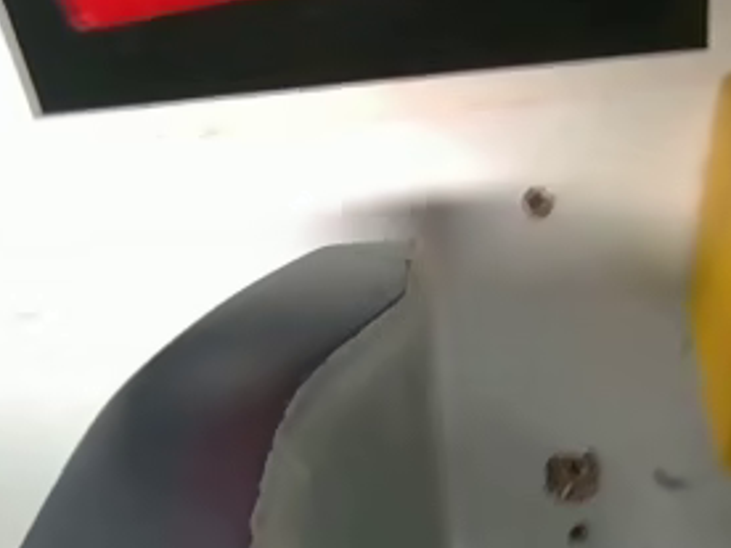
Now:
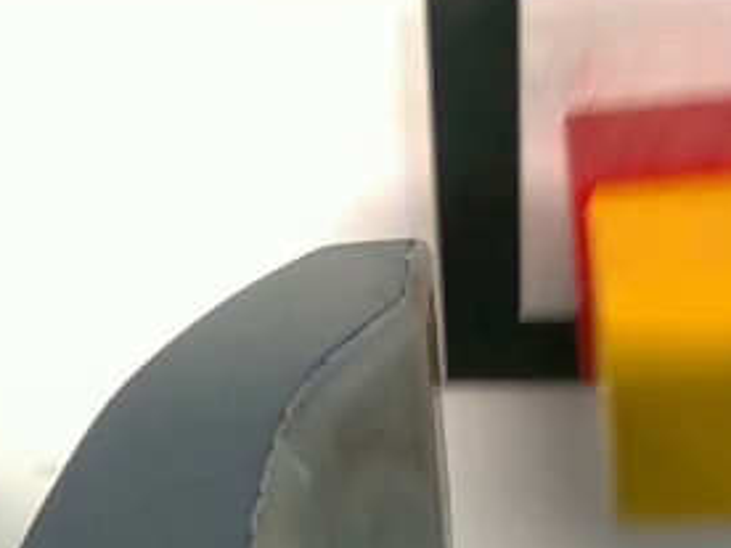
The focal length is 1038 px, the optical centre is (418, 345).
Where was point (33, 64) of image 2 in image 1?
out of view
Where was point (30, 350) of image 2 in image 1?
out of view
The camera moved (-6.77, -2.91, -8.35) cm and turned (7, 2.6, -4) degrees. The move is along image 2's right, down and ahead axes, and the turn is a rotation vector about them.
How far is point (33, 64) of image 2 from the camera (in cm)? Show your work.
In image 1: out of view, so can't triangulate
Estimated depth ≈ 21.1 cm
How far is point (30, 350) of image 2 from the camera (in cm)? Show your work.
In image 1: out of view, so can't triangulate
Estimated depth ≈ 24.3 cm
